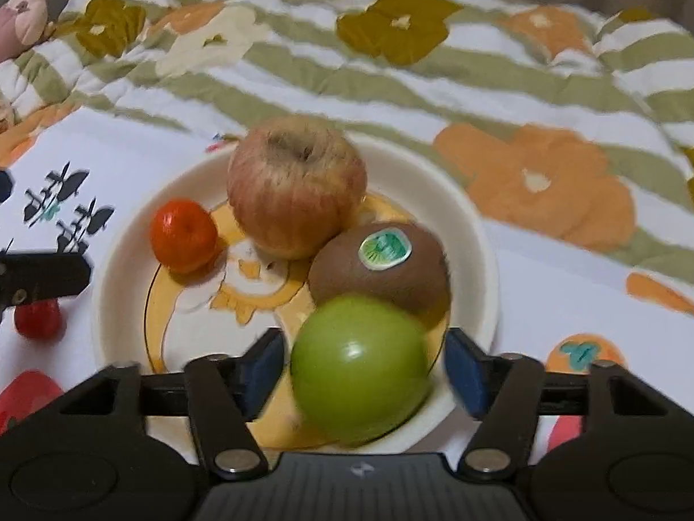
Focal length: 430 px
1. Estimate the camera-relative 3D coordinates of the green apple. Units: cm. Axes: x right, y down, z forward.
(0.0, 3.8, 13.3)
